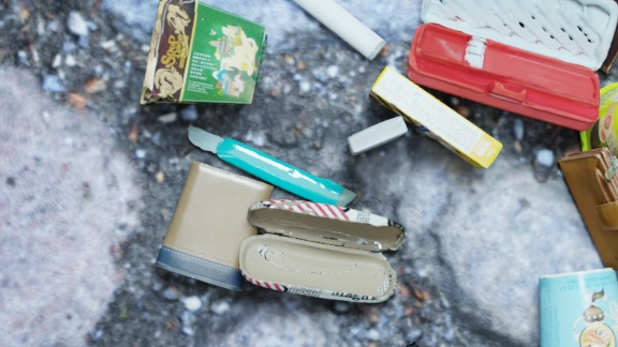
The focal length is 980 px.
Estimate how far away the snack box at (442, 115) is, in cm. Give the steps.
Edges: (376, 78), (495, 160)
Actual size ≈ 14.7 cm
Size in pixels = √((495 - 376)² + (160 - 78)²) = 145 px
Distance from the camera = focal length · actual size / size in pixels = 980 · 14.7 / 145 = 99.4 cm
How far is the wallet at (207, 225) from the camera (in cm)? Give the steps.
Edges: (232, 172), (196, 279)
Actual size ≈ 11.5 cm
Size in pixels = √((232 - 196)² + (279 - 172)²) = 113 px
Distance from the camera = focal length · actual size / size in pixels = 980 · 11.5 / 113 = 99.7 cm
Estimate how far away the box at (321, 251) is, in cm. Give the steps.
Edges: (241, 245), (395, 275)
Actual size ≈ 15.7 cm
Size in pixels = √((395 - 241)² + (275 - 245)²) = 157 px
Distance from the camera = focal length · actual size / size in pixels = 980 · 15.7 / 157 = 98.0 cm
